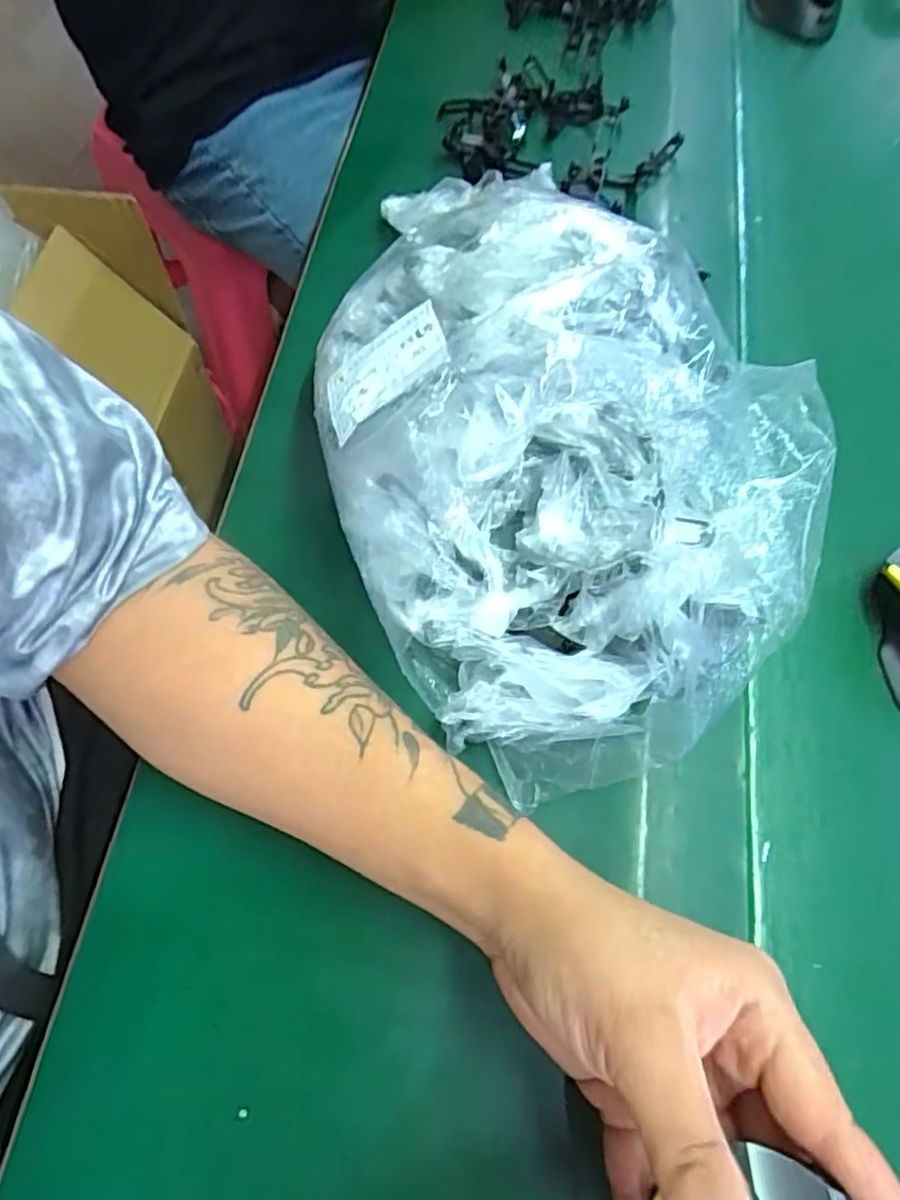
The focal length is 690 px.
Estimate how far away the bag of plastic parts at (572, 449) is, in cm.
35.2
